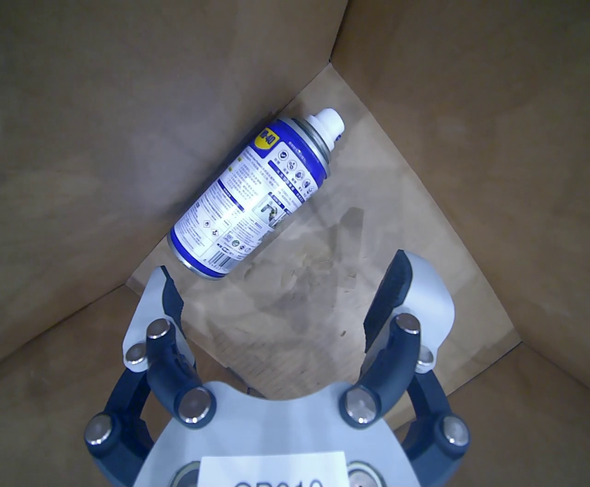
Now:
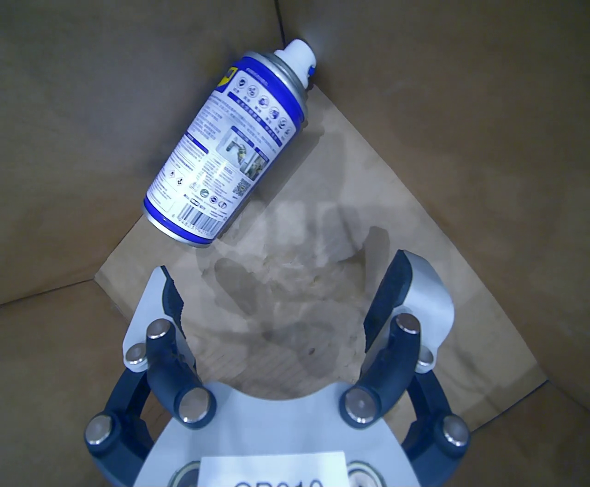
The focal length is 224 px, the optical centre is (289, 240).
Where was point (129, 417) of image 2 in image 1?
on the gripper
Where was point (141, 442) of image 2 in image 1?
on the gripper
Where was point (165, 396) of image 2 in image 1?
on the gripper
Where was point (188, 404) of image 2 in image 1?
on the gripper
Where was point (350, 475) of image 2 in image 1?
on the gripper
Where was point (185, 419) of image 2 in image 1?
on the gripper
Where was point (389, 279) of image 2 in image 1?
on the gripper
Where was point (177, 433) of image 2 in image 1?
on the gripper
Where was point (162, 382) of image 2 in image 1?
on the gripper
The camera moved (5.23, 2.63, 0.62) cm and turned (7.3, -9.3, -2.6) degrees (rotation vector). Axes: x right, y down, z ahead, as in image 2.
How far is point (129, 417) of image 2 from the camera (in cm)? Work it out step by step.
Match in image 1: it moves with the camera, so can't triangulate
Estimated depth ≈ 6.7 cm
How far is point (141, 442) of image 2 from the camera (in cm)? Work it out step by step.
Match in image 1: it moves with the camera, so can't triangulate
Estimated depth ≈ 6.2 cm
